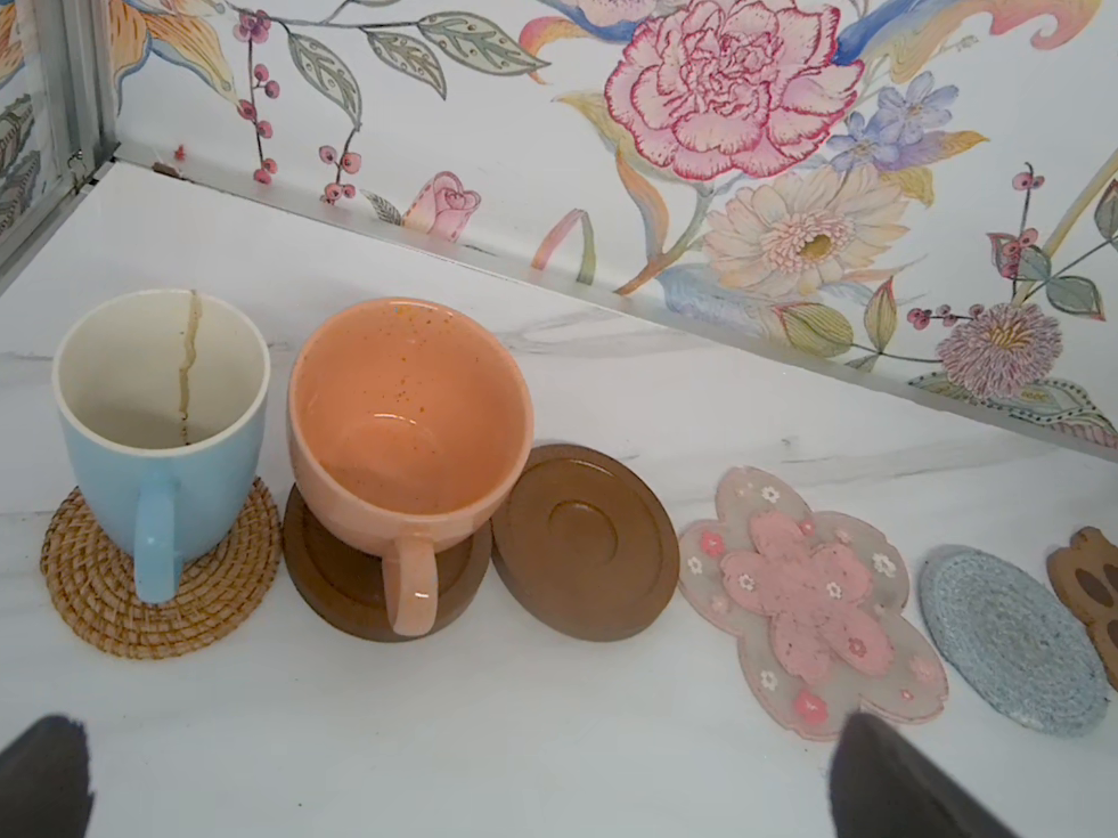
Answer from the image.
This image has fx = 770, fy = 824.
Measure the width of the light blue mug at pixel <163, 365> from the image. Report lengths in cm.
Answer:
around 7.2cm
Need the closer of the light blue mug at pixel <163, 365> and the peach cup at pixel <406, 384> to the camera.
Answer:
the light blue mug
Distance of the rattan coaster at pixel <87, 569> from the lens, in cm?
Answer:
around 35.4cm
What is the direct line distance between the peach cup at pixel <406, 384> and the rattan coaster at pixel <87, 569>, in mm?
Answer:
around 175mm
